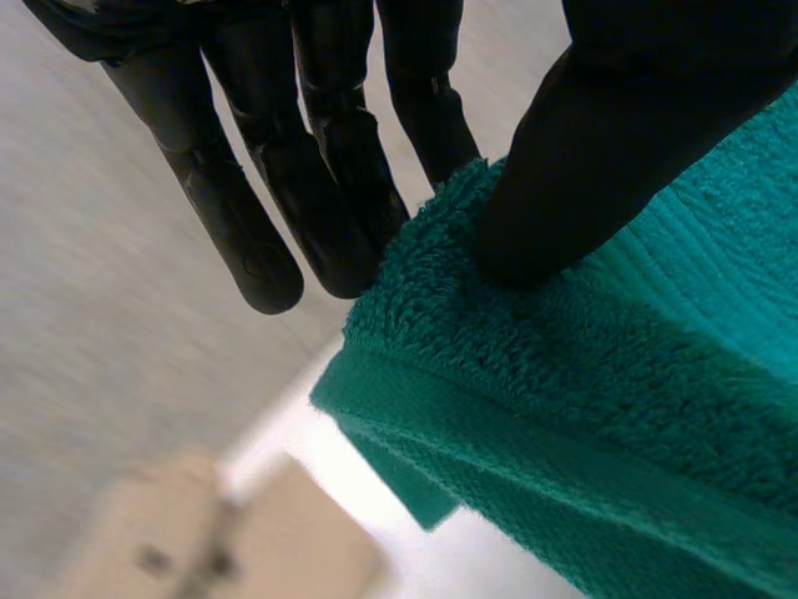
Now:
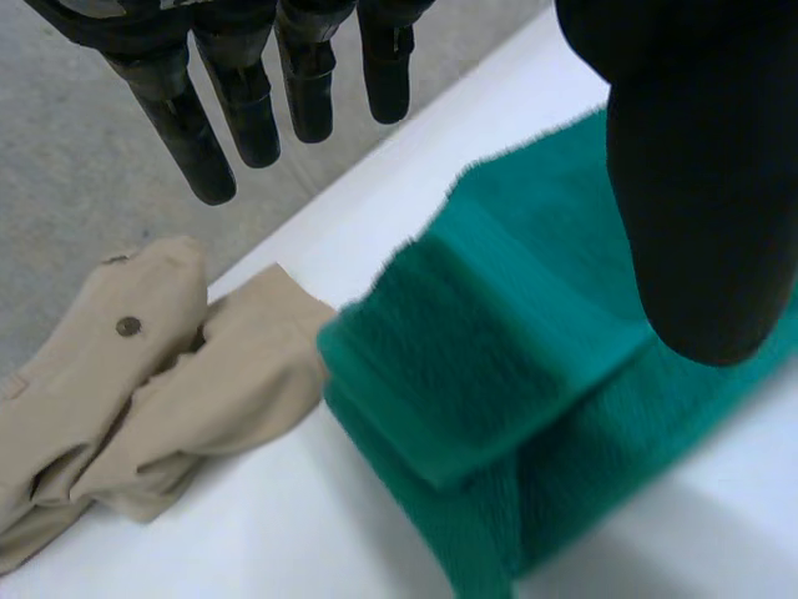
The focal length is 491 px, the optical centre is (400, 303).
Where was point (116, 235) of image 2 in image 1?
[135, 426]
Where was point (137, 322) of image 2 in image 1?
[164, 555]
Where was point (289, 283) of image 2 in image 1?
[307, 480]
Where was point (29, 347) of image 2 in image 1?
[46, 553]
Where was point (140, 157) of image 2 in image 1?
[157, 350]
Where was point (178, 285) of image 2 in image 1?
[202, 505]
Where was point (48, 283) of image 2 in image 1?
[68, 483]
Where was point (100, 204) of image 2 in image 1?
[120, 398]
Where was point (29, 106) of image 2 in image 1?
[58, 320]
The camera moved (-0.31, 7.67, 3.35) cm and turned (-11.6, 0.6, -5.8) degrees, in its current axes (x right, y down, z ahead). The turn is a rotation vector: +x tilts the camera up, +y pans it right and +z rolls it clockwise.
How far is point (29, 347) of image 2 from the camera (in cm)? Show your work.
Match in image 1: (46, 553)
Lens distortion: small
Corrected for the turn = (46, 553) rotated by (11.6, -0.6, 5.8) degrees = (46, 406)
Shift in y = 406 - 347 = 59 px
Pixels from centre = 406 - 303 = 103 px
Depth = (focal length * move down - pixels from centre * move ahead) / shift = (491 * 7.67 - 103 * 3.35) / 59 = (3765.97 - 345.05) / 59 = 3420.92 / 59 = 58.0 cm
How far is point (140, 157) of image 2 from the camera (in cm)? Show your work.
Match in image 1: (157, 350)
Lens distortion: small
Corrected for the turn = (157, 350) rotated by (11.6, -0.6, 5.8) degrees = (151, 225)
Shift in y = 225 - 157 = 68 px
Pixels from centre = 225 - 303 = -78 px
Depth = (focal length * move down - pixels from centre * move ahead) / shift = (491 * 7.67 - (-78) * 3.35) / 68 = (3765.97 - (-261.3)) / 68 = 4027.27 / 68 = 59.2 cm
